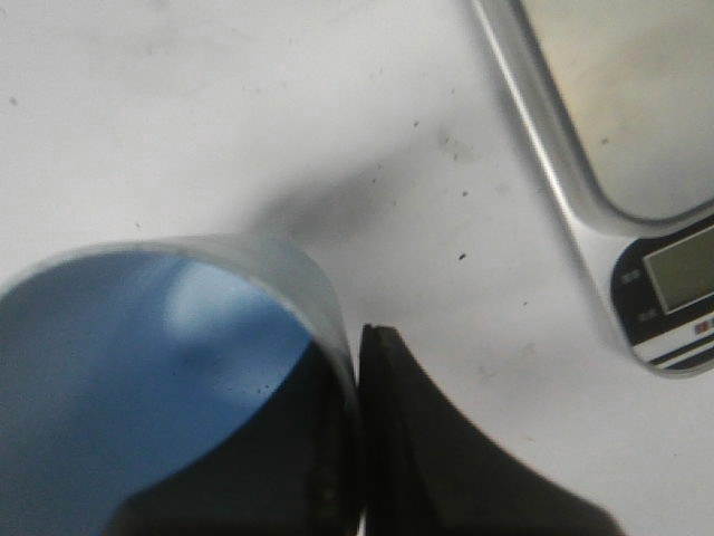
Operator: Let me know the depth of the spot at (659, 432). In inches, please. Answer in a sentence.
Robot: The distance from the camera to the spot at (659, 432) is 8.2 inches.
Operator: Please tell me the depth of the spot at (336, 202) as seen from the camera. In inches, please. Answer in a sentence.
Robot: The spot at (336, 202) has a depth from the camera of 7.9 inches.
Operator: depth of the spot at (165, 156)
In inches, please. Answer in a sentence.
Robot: The estimated depth of the spot at (165, 156) from the camera is 7.9 inches.
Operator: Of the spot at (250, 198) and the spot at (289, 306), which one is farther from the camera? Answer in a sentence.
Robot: Comparing how far the spot at (289, 306) and the spot at (250, 198) are from the camera, the farther is the spot at (250, 198).
